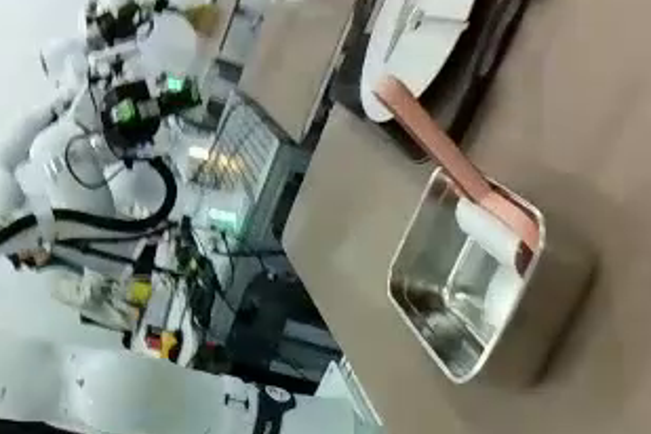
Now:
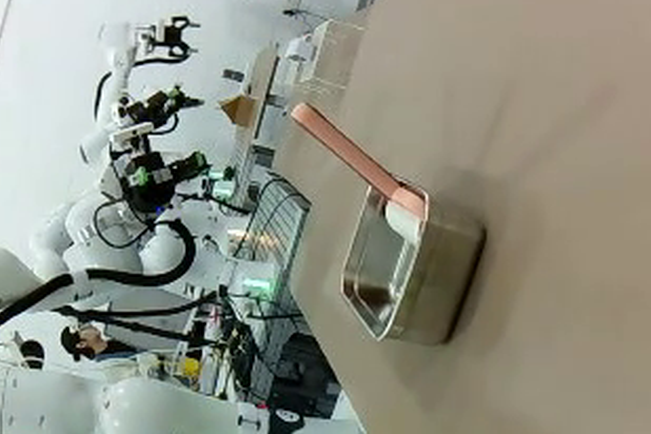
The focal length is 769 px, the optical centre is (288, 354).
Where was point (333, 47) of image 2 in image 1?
out of view
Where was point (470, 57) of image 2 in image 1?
[563, 32]
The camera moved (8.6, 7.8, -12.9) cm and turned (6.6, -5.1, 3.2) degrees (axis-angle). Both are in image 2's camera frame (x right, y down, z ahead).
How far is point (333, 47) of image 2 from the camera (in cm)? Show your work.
Match in image 1: out of view, so can't triangulate
Depth ~ 195.6 cm
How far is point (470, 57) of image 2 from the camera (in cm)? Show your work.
Match in image 1: (563, 32)
Lens distortion: too large to triangulate
Depth ~ 70.5 cm
